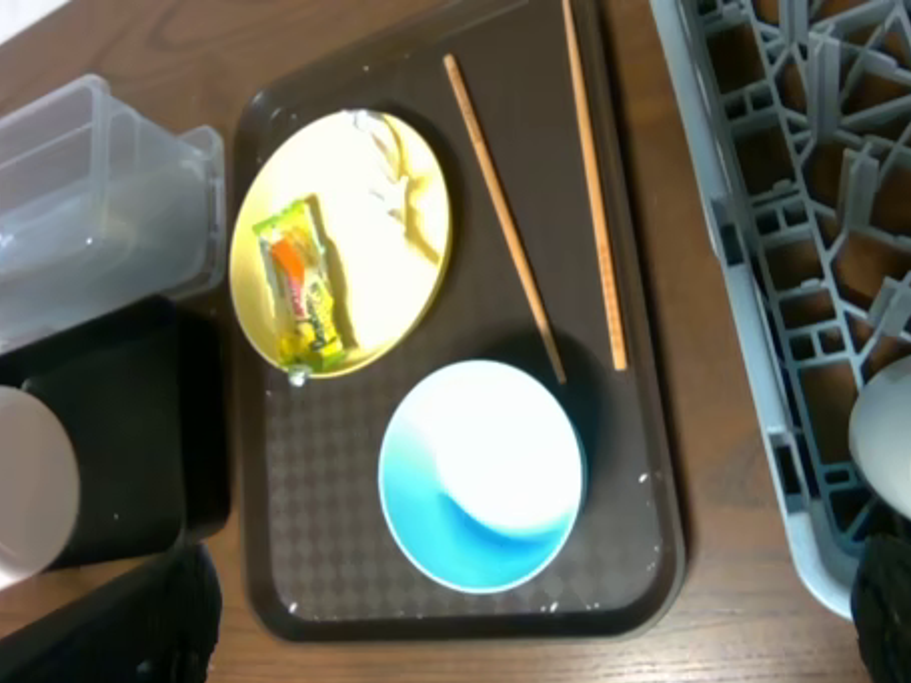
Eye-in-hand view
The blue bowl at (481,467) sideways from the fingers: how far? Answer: That's 2.6 cm left.
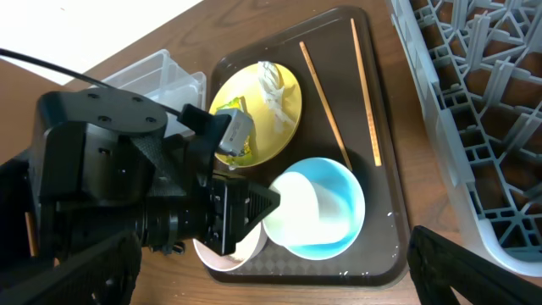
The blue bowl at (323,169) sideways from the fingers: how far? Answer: That's 6.5 cm right.
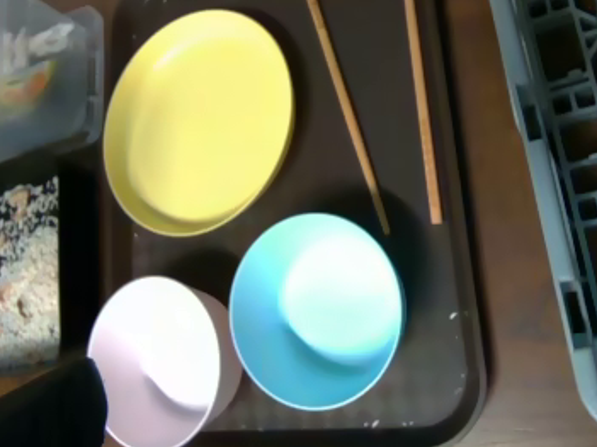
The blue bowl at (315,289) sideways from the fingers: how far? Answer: That's 3.7 cm left.
